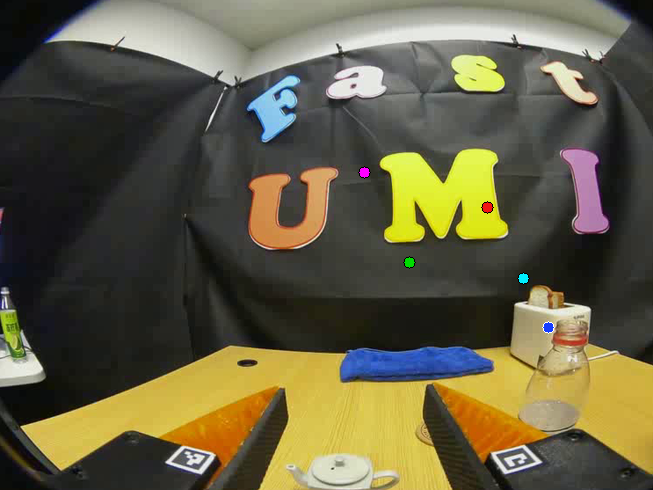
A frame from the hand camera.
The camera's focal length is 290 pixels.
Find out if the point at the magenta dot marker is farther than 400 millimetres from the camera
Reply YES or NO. YES
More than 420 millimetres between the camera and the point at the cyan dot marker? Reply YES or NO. YES
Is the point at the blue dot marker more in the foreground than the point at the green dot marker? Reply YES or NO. YES
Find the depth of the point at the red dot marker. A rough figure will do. The point at the red dot marker sits about 636 millimetres away.
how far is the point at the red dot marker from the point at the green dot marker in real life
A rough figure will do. Around 271 millimetres.
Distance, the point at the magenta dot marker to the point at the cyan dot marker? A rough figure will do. About 548 millimetres.
